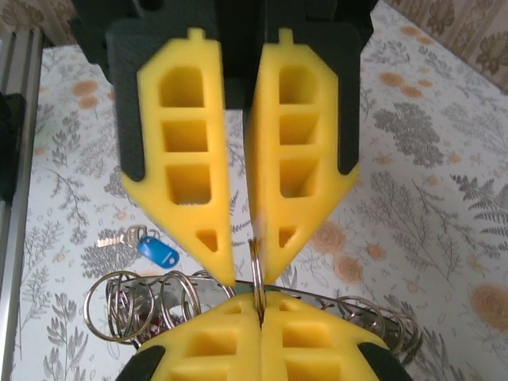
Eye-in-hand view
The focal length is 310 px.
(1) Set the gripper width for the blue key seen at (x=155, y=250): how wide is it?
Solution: around 2.0 centimeters
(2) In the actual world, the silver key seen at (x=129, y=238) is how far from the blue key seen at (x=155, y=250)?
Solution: around 3.6 centimeters
